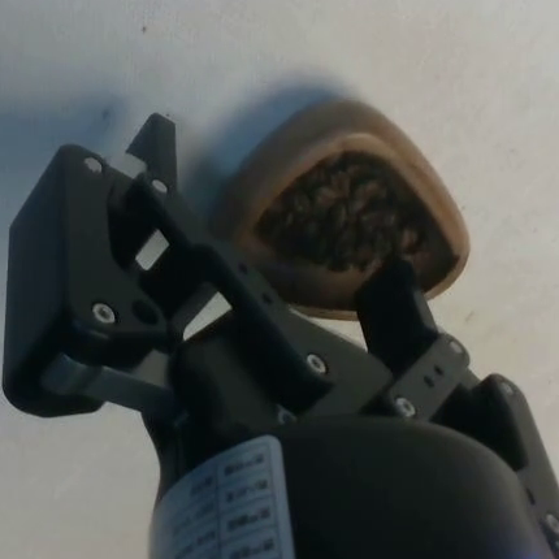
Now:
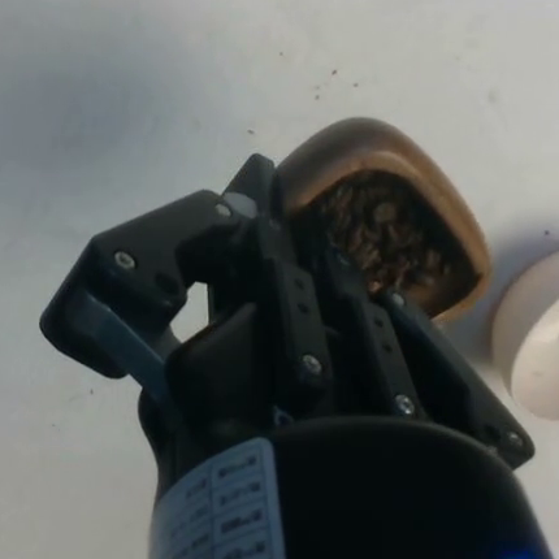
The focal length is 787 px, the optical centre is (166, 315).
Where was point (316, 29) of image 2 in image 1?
out of view
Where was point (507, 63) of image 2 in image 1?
out of view
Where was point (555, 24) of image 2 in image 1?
out of view
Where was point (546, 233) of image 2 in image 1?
out of view
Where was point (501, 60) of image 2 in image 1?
out of view
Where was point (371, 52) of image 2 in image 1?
out of view
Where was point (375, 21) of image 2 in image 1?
out of view
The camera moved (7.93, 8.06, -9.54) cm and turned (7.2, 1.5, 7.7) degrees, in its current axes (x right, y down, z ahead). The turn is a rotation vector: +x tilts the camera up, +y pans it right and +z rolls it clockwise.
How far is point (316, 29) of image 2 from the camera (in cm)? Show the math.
Same point in image 1: out of view, so can't triangulate
Depth by eye ~ 37.7 cm
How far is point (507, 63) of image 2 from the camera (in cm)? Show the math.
Same point in image 1: out of view, so can't triangulate
Depth by eye ~ 41.1 cm
